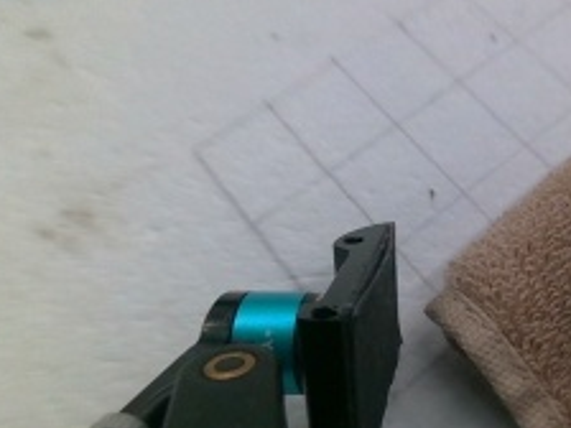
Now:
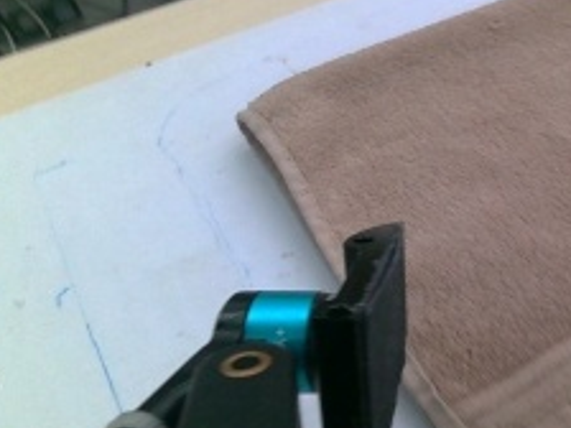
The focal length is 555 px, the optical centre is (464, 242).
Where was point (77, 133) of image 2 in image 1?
out of view
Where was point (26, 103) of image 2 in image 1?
out of view
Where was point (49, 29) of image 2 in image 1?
out of view
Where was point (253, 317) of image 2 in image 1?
on the gripper
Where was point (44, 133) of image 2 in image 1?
out of view
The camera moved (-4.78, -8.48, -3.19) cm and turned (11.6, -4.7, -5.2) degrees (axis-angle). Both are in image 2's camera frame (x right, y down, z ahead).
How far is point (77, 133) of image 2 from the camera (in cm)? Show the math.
Match in image 1: out of view, so can't triangulate
Depth ≈ 24.9 cm
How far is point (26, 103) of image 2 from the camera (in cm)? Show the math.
Match in image 1: out of view, so can't triangulate
Depth ≈ 26.0 cm
